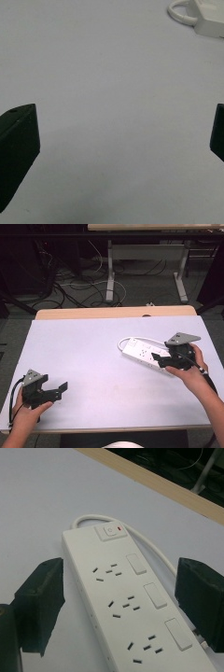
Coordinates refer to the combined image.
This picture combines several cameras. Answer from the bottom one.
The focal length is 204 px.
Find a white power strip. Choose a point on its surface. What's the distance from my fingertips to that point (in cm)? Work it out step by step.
Where the fingertips would meet: at (117, 571), depth ≈ 11.2 cm
White power strip: at (128, 602), depth ≈ 21.0 cm
Forward = object depth - fingertip depth = 21.0 - 11.2 = 9.8 cm
Right of the fingertips ≈ 1.9 cm
Down from the fingertips ≈ 3.8 cm
Total distance = √(forward² + right² + down²) = √(9.8² + 1.9² + 3.8²) = 10.7 cm
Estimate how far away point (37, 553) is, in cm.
26.5
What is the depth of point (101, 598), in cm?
21.0
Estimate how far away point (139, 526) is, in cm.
32.1
